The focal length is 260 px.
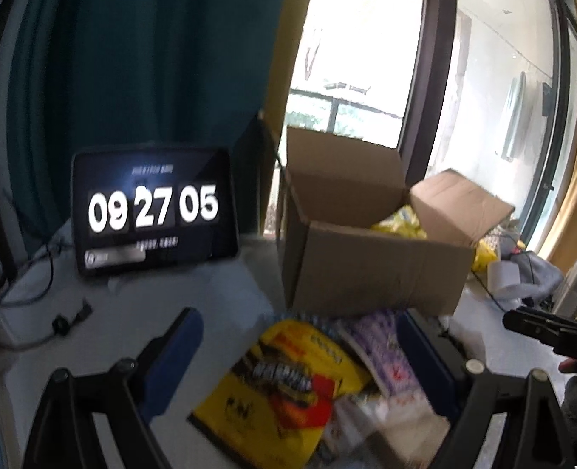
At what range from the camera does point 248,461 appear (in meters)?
0.146

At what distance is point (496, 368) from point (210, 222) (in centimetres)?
50.1

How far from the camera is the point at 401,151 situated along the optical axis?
1.888 ft

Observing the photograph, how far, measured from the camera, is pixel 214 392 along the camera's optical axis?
203 mm

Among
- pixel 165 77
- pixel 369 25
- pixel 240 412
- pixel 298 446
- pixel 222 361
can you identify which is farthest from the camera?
pixel 369 25

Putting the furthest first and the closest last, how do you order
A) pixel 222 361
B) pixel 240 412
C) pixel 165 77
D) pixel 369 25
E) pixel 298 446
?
pixel 369 25 → pixel 165 77 → pixel 222 361 → pixel 240 412 → pixel 298 446

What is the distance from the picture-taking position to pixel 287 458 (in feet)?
0.468

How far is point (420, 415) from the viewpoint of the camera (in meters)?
0.147

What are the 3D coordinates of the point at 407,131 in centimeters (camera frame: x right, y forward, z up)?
(28.6, 54.6, 25.3)

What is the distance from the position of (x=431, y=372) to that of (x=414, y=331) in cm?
2.1

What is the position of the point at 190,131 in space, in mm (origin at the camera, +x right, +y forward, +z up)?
(-154, 363, 162)

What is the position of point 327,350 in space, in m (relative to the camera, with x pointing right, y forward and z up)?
(0.037, 0.227, -0.110)

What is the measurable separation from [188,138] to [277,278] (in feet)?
0.860

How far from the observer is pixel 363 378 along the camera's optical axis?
0.204 m

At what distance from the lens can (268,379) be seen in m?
0.193

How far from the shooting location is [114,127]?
299 millimetres

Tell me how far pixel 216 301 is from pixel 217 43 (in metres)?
0.369

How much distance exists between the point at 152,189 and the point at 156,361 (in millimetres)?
316

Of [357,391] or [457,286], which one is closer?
[357,391]

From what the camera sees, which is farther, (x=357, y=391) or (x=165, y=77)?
(x=165, y=77)

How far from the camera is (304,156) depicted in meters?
0.485

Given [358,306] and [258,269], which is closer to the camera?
[358,306]

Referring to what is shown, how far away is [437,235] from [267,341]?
0.350 metres
